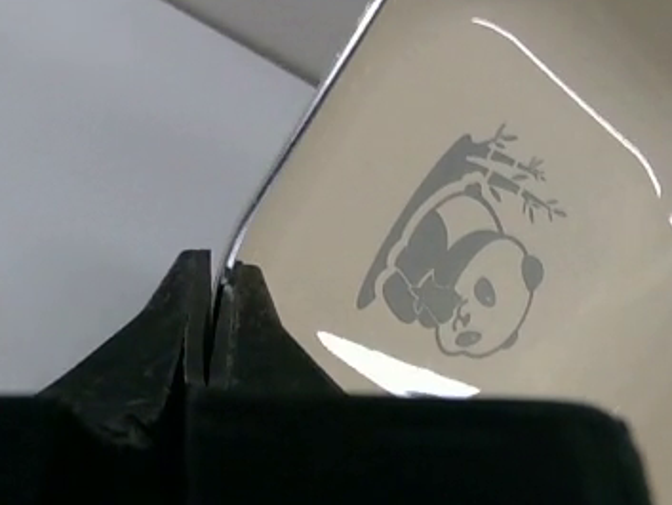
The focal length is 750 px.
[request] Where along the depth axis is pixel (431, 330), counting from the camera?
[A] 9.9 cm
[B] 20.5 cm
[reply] B
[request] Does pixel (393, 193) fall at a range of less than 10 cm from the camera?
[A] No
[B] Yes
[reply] A
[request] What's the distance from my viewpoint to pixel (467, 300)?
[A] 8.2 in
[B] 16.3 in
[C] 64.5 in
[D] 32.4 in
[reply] A
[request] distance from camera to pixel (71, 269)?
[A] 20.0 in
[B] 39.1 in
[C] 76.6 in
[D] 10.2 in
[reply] A
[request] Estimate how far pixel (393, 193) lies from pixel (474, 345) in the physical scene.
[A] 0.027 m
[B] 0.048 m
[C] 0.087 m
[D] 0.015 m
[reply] B
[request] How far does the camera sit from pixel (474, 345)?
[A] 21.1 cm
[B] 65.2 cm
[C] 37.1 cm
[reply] A
